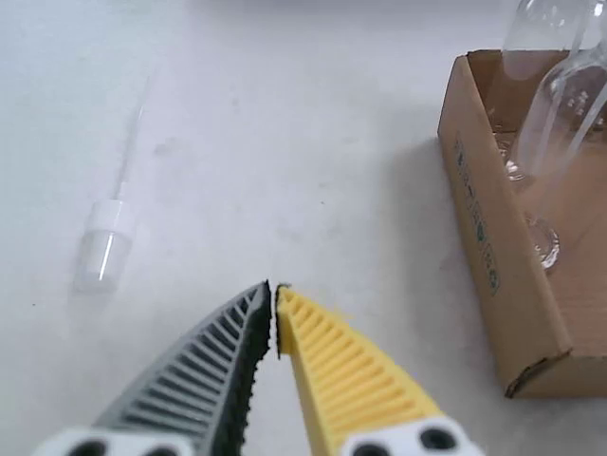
Straight-line distance, the box wall near (479, 237) to the spot at pixel (151, 66)? Answer in a sentence. Answer: From the box wall near (479, 237) to the spot at pixel (151, 66) it is 31.0cm.
Measure the straight-line distance from the spot at pixel (171, 228) to the spot at pixel (474, 344). Answer in a sentence. Answer: From the spot at pixel (171, 228) to the spot at pixel (474, 344) it is 19.0cm.
distance from camera to the box wall near (479, 237)? Answer in a sentence. Answer: The estimated depth of the box wall near (479, 237) from the camera is 23.5cm.
